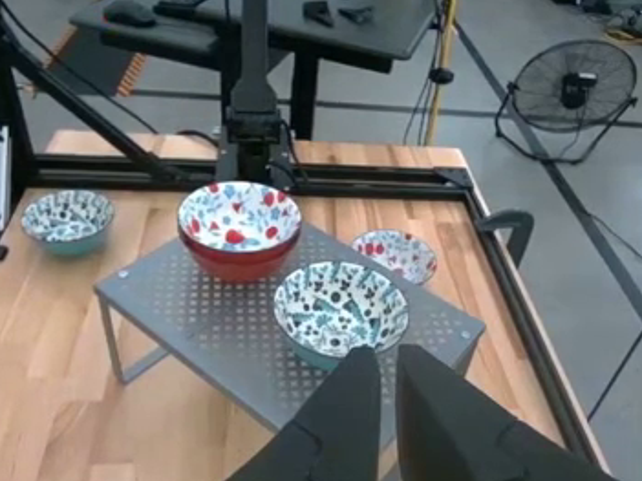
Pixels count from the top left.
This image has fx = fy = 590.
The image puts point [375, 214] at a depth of 98 cm.
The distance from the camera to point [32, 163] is 94 cm.
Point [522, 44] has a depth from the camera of 407 cm.
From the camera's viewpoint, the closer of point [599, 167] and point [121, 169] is point [121, 169].
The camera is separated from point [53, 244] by 79 cm.
